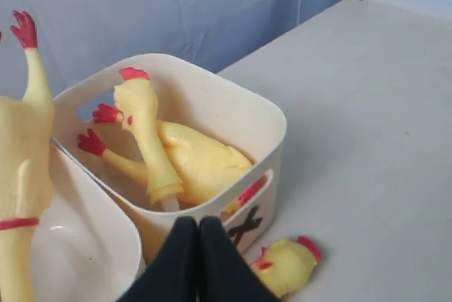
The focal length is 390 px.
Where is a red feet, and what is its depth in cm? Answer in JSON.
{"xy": [26, 33], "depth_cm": 40.6}
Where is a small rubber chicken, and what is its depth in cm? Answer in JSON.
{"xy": [188, 165], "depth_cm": 44.3}
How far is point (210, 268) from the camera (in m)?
0.087
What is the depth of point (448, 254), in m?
0.406
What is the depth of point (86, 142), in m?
0.476
